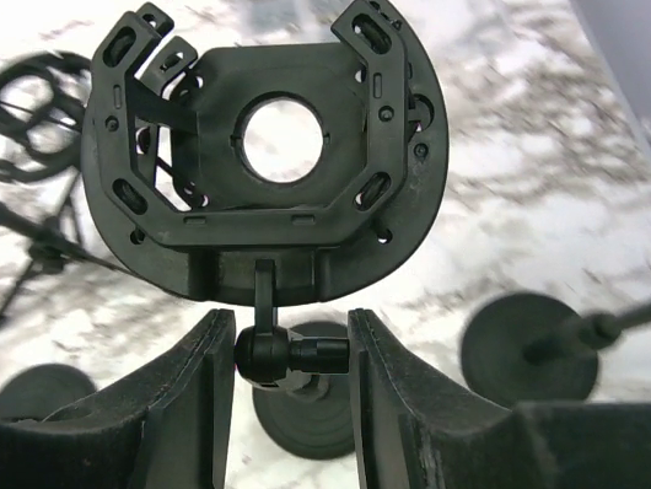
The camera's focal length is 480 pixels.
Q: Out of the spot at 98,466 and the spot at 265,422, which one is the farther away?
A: spot at 265,422
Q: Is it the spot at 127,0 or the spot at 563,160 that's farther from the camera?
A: spot at 127,0
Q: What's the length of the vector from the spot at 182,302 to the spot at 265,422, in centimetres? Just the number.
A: 13.8
